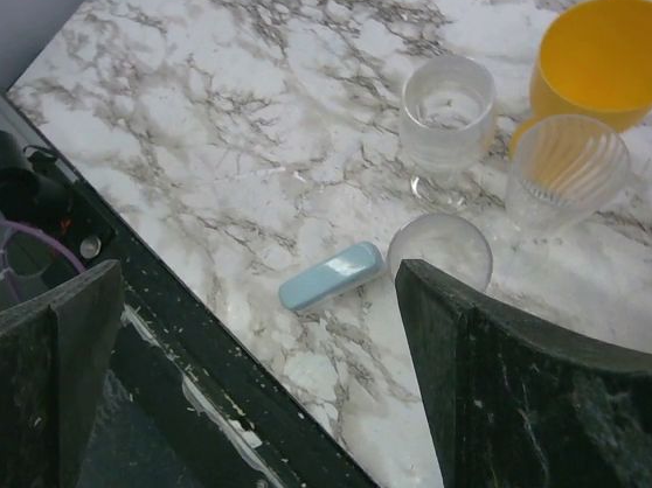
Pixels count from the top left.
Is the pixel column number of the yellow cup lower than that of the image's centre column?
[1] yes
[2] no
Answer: [2]
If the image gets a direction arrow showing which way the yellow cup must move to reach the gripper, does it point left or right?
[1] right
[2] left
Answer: [2]
